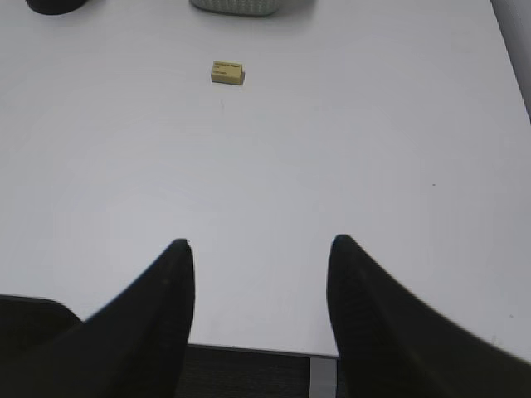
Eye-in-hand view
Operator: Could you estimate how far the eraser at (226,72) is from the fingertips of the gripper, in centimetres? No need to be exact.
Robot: 35 cm
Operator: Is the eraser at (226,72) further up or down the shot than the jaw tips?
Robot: up
